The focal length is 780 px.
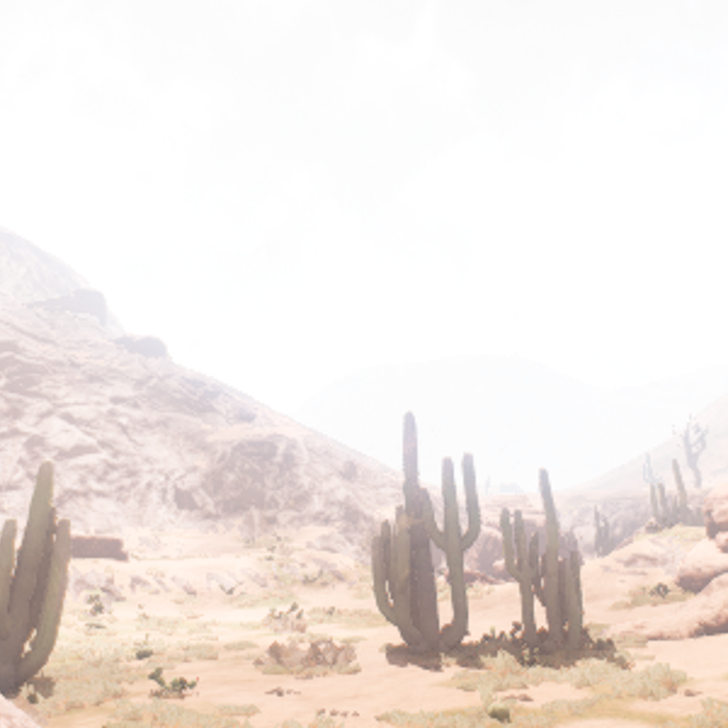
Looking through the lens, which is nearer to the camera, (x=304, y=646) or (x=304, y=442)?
(x=304, y=646)

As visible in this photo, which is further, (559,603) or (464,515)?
(464,515)

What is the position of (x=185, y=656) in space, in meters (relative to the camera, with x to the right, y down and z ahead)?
(-4.27, 6.79, 20.78)

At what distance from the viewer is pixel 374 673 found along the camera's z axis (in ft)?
57.9

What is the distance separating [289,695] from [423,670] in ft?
11.5

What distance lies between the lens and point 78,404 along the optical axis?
53.0m

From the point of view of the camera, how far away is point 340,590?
3244 cm

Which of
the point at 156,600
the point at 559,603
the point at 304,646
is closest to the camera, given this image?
the point at 559,603

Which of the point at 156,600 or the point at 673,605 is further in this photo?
the point at 156,600

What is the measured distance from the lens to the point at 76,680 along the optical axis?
1775 centimetres

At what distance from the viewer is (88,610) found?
26.8 meters

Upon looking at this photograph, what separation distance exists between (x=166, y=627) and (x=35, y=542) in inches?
394

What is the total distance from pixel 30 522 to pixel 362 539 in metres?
33.7

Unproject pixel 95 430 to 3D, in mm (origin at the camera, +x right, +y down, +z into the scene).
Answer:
(-16802, 3673, 51336)

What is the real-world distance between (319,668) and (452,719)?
20.6 feet

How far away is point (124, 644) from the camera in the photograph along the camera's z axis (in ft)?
76.4

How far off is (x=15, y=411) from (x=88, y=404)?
4566 mm

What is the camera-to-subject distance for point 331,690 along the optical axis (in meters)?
15.6

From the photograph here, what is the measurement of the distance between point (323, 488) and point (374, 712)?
39.2m

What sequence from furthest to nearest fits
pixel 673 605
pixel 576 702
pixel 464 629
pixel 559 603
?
pixel 673 605 → pixel 464 629 → pixel 559 603 → pixel 576 702

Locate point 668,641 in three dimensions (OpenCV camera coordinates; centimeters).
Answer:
(705, 615, 1922)

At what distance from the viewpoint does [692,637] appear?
19.6m

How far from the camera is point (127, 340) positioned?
67.3 metres
